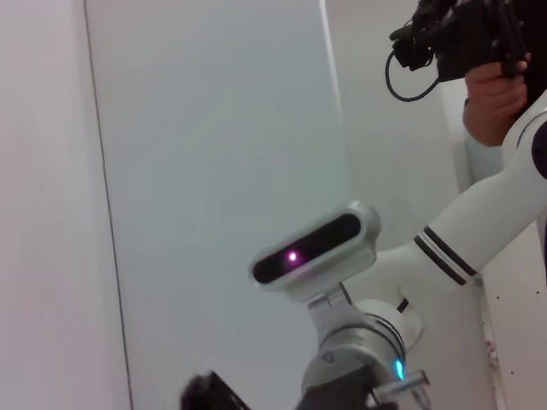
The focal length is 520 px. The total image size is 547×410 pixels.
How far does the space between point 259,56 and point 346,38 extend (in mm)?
1119

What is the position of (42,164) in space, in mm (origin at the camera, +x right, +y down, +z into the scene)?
(-304, -58, 708)

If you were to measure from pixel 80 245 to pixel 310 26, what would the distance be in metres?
0.486

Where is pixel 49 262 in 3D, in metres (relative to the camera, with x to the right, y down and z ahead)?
(-0.284, 0.072, 0.684)

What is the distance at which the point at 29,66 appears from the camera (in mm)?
718

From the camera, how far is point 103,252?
2.723ft

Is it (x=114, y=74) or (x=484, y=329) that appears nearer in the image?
(x=114, y=74)

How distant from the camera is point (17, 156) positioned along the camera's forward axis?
657mm

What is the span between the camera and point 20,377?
1.946 feet

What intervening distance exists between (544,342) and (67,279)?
153.8 centimetres

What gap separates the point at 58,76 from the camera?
2.589 feet

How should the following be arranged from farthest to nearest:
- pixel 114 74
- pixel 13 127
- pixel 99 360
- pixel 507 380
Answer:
pixel 507 380 > pixel 114 74 > pixel 99 360 > pixel 13 127

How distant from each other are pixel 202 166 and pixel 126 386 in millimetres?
371

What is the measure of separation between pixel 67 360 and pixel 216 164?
0.358 meters

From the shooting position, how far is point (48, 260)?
0.681m

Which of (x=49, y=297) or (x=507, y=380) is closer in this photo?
(x=49, y=297)

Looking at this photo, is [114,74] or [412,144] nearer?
[114,74]

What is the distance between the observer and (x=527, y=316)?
1.712m

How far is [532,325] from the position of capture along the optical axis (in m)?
1.703

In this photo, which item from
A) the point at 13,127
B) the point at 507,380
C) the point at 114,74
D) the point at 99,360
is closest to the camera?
the point at 13,127

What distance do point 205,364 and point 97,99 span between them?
0.477 metres

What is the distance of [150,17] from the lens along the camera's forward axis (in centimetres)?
88.5

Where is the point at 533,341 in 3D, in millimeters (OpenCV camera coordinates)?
(858, 432, 1698)
